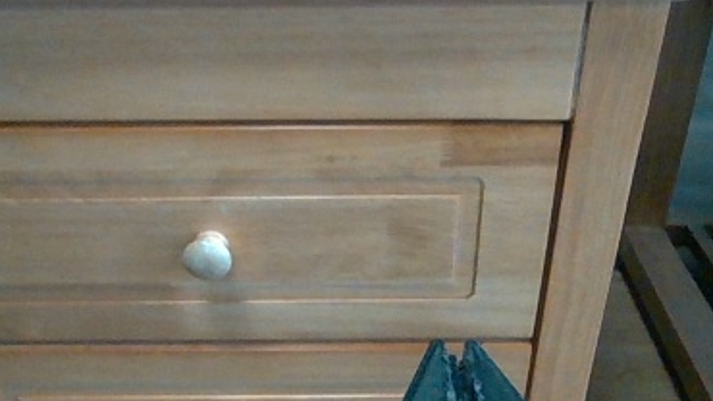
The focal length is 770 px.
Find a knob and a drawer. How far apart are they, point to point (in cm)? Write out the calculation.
Knob: pixel (207, 255), depth: about 39.5 cm
Drawer: pixel (45, 234), depth: about 41.0 cm
Gap across the image: about 9.1 cm
Depth gap = 41.0 - 39.5 = 1.5 cm
Straight-line distance = sqrt(gap across the image^2 + depth gap^2) = sqrt(9.1^2 + 1.5^2) = 9.2 cm
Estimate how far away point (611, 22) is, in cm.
34.9
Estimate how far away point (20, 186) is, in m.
0.393
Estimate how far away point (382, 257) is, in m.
0.422
